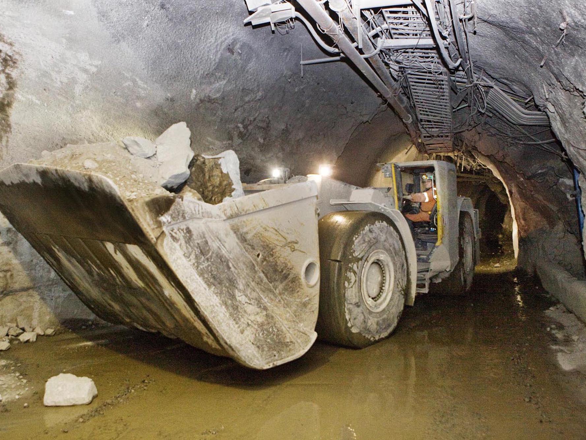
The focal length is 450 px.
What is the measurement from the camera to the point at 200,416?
3024mm

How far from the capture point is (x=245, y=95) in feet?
22.4

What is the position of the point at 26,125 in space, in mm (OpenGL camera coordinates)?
(-2713, 957, -4600)

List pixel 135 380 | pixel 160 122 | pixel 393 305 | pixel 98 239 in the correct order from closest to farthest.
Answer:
pixel 98 239, pixel 135 380, pixel 393 305, pixel 160 122

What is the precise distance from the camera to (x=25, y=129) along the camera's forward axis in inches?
181

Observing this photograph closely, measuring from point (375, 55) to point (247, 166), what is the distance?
2.53 meters

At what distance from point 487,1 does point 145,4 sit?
3626mm

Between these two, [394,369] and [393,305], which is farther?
[393,305]

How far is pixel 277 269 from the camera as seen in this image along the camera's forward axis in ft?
11.0

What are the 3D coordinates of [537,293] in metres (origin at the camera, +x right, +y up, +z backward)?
(4.00, -1.21, -7.44)

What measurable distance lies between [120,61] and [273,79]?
256cm

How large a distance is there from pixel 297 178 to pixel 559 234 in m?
6.40

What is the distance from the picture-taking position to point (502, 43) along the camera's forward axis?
474 centimetres

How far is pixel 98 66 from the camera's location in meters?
5.01

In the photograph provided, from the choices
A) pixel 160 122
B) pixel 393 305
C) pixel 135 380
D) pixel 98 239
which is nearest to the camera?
pixel 98 239

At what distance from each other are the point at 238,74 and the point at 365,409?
4.94m

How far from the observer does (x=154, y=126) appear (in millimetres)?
5629

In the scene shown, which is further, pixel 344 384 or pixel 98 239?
pixel 344 384

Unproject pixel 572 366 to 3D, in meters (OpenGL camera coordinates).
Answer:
(2.49, -1.31, -4.05)

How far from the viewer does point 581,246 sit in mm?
7343

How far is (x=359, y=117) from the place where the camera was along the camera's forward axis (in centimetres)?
924

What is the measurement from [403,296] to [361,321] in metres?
0.80

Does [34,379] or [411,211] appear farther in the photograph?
[411,211]
